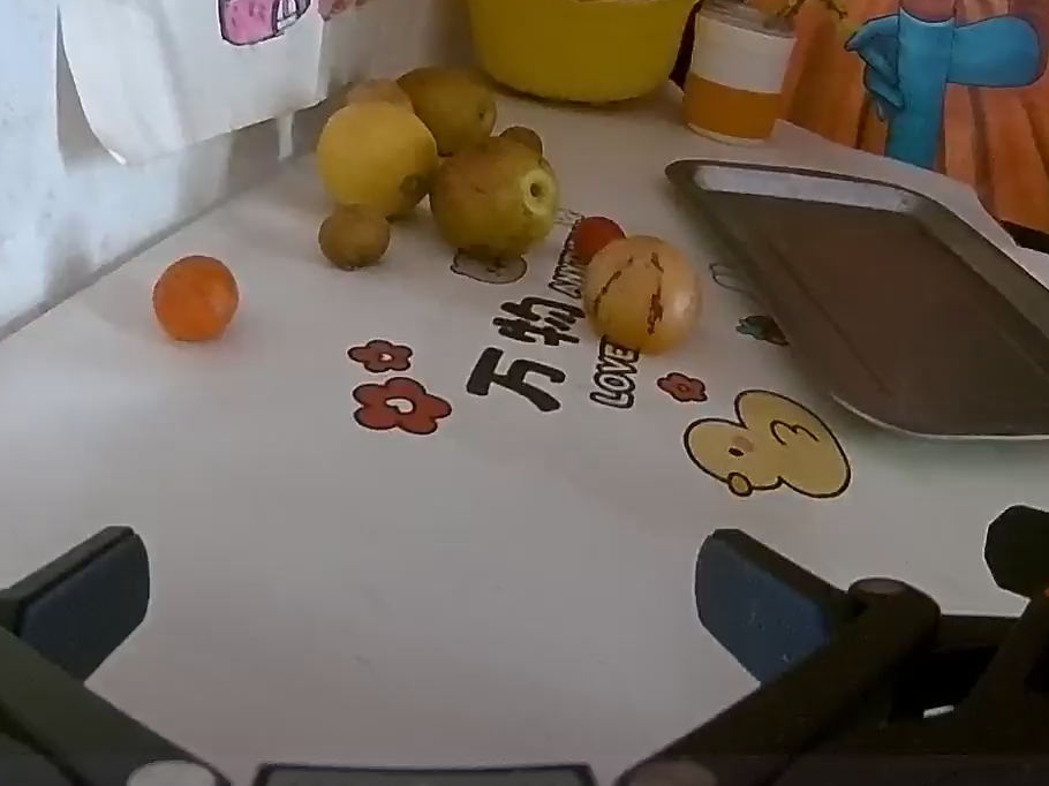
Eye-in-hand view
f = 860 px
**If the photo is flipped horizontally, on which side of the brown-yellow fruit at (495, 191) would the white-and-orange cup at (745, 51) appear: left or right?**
left

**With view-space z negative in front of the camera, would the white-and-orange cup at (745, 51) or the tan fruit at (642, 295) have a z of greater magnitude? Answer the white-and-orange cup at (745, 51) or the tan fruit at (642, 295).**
the white-and-orange cup

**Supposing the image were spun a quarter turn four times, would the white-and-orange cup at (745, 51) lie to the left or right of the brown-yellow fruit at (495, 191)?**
right

